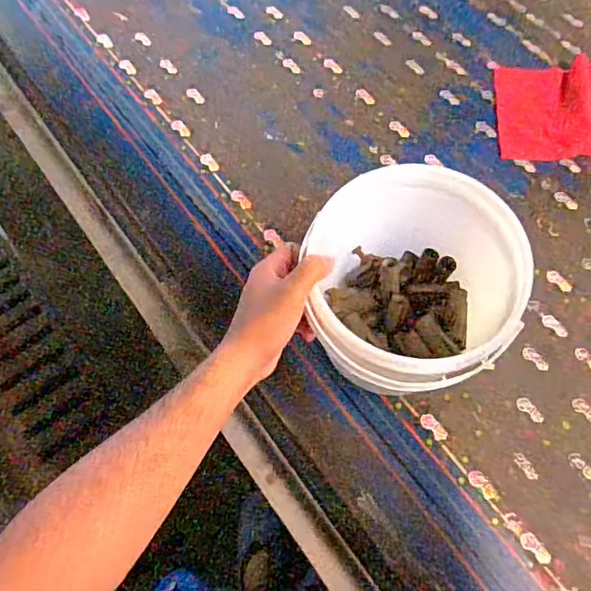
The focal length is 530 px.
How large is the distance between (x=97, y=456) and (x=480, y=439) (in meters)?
0.41

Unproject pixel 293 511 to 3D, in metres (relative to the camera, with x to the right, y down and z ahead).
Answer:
(-0.002, 0.237, 0.582)

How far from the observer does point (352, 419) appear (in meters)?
0.60

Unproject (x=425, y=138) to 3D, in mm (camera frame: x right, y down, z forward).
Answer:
(190, -229, 771)

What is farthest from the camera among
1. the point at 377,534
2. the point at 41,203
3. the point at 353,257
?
the point at 41,203

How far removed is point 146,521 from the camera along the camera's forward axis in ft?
1.33

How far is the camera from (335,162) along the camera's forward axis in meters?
0.74

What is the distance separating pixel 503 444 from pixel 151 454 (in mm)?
396

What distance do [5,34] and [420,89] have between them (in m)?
0.69

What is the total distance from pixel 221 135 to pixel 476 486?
572mm

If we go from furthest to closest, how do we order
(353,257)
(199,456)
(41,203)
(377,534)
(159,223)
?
(41,203)
(159,223)
(353,257)
(377,534)
(199,456)

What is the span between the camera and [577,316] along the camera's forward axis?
0.65 m

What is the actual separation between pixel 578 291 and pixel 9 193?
821mm

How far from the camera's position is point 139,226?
711 millimetres

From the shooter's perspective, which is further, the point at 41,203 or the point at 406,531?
the point at 41,203

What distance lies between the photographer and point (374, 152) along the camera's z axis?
2.480ft

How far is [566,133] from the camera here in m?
0.77

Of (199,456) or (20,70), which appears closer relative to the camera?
(199,456)

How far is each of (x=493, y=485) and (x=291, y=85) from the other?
2.007ft

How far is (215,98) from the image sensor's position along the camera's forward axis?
0.80 meters

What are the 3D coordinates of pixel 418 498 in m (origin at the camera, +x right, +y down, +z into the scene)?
(0.133, 0.219, 0.572)

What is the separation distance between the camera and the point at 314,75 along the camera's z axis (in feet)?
2.66

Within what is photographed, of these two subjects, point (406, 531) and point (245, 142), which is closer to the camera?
point (406, 531)
